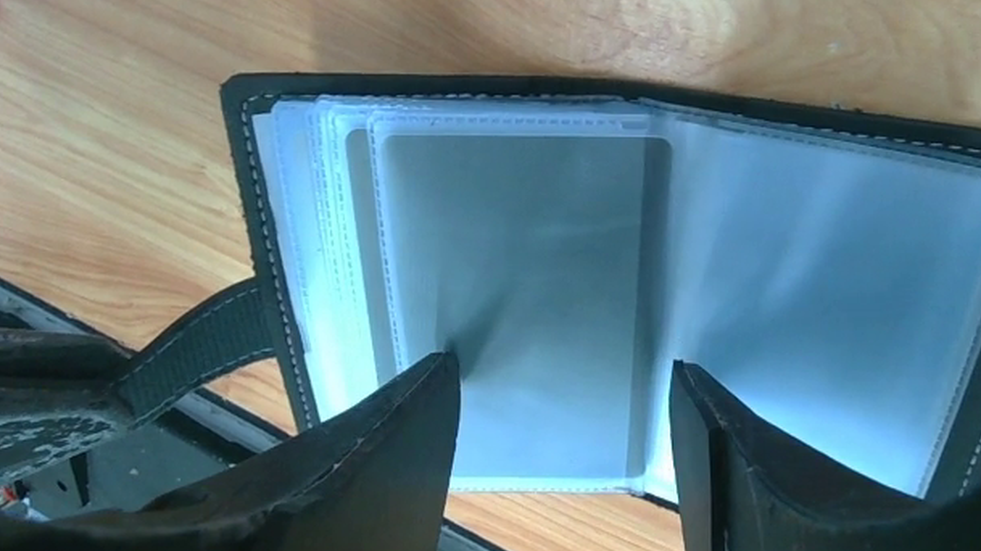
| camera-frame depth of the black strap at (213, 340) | 6 inches |
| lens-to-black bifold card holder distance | 5 inches |
